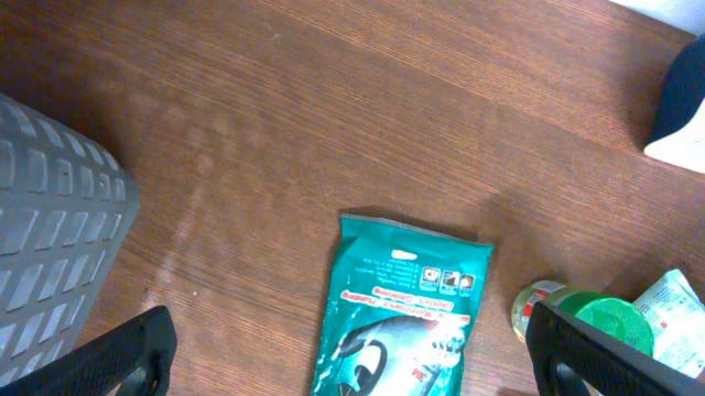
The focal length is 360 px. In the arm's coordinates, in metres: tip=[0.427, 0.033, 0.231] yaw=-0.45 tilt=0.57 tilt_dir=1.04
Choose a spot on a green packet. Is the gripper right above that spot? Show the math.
Green packet: at (410, 271)
Where the gripper would land: (339, 263)
Gap right in the picture: about 0.062 m
Gap up in the picture: about -0.006 m
Picture right, in the arm's axes = (cos(yaw), sin(yaw)) = (cos(-0.45), sin(-0.45)) = (0.900, -0.435)
Picture up, in the arm's axes = (-sin(yaw), cos(yaw)) = (0.435, 0.900)
Move = gap right * picture right + gap up * picture up = 0.062 * (0.900, -0.435) + (-0.006) * (0.435, 0.900) = (0.053, -0.032) m
Goal = tip + move = (0.427, 0.033) + (0.053, -0.032) = (0.480, 0.001) m
Length of the move = sqrt(0.053^2 + (-0.032)^2) = 0.062 m
Lined up (within 0.02 m)? 0.062 >= 0.02, so no
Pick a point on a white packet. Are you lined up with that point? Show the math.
White packet: at (669, 304)
Where the gripper would land: (339, 263)
Gap right in the picture: about 0.297 m
Gap up in the picture: about -0.035 m
Picture right, in the arm's axes = (cos(yaw), sin(yaw)) = (cos(-0.45), sin(-0.45)) = (0.900, -0.435)
Picture up, in the arm's axes = (-sin(yaw), cos(yaw)) = (0.435, 0.900)
Move = gap right * picture right + gap up * picture up = 0.297 * (0.900, -0.435) + (-0.035) * (0.435, 0.900) = (0.252, -0.161) m
Goal = tip + move = (0.427, 0.033) + (0.252, -0.161) = (0.679, -0.128) m
Length of the move = sqrt(0.252^2 + (-0.161)^2) = 0.299 m
Lined up (within 0.02 m)? 0.299 >= 0.02, so no
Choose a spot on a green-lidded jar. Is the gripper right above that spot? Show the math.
Green-lidded jar: at (600, 309)
Where the gripper would land: (339, 263)
Gap right in the picture: about 0.189 m
Gap up in the picture: about -0.028 m
Picture right, in the arm's axes = (cos(yaw), sin(yaw)) = (cos(-0.45), sin(-0.45)) = (0.900, -0.435)
Picture up, in the arm's axes = (-sin(yaw), cos(yaw)) = (0.435, 0.900)
Move = gap right * picture right + gap up * picture up = 0.189 * (0.900, -0.435) + (-0.028) * (0.435, 0.900) = (0.158, -0.107) m
Goal = tip + move = (0.427, 0.033) + (0.158, -0.107) = (0.585, -0.074) m
Length of the move = sqrt(0.158^2 + (-0.107)^2) = 0.191 m
Lined up (within 0.02 m)? 0.191 >= 0.02, so no
